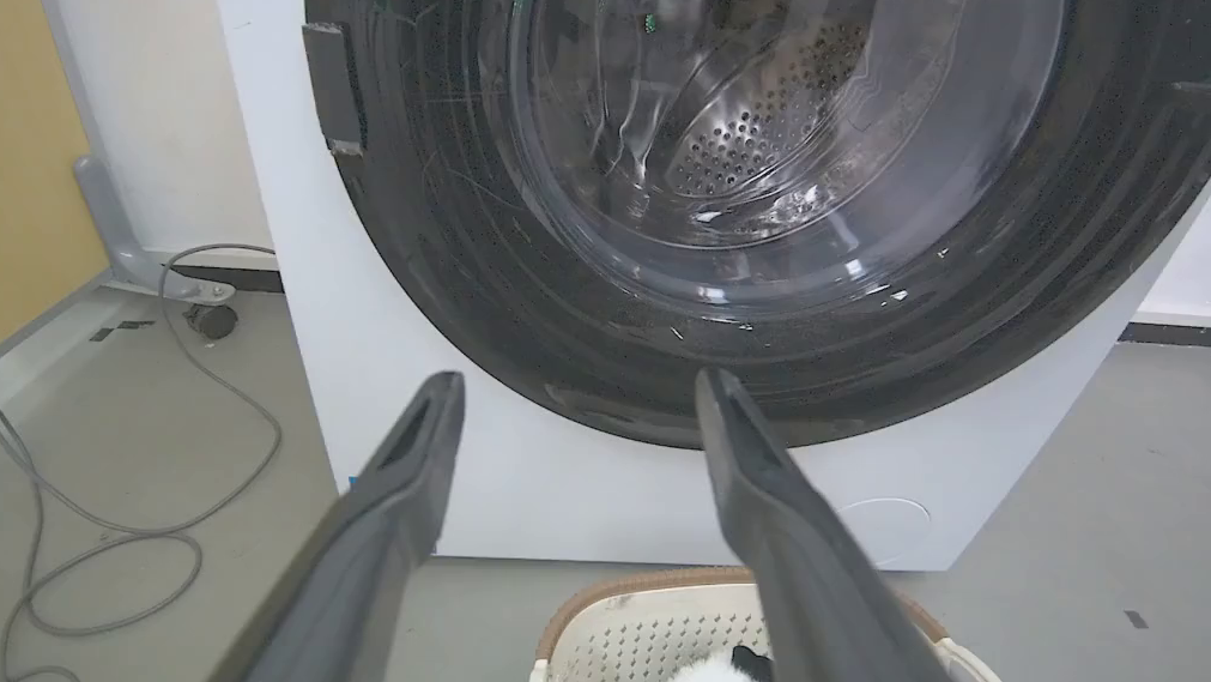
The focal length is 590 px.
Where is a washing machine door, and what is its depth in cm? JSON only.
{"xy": [789, 344], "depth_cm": 41.4}
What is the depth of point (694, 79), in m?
0.379
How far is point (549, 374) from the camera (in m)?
0.408
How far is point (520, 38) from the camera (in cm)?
33.0
